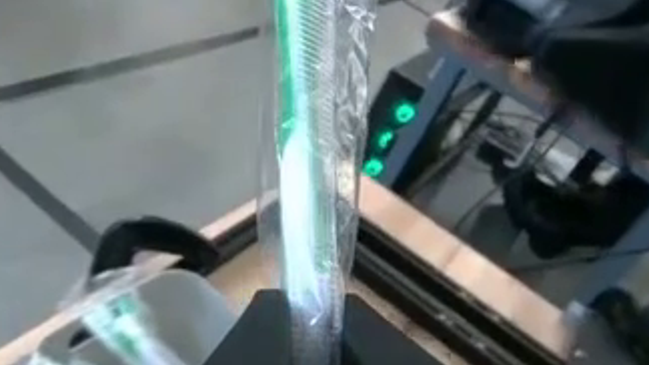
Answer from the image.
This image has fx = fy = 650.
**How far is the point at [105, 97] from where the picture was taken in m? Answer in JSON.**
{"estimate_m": 2.34}

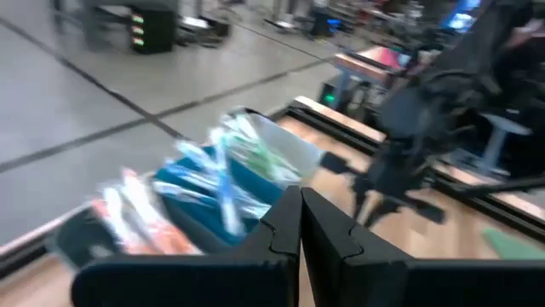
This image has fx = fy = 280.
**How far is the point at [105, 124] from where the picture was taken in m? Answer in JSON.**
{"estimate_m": 1.98}

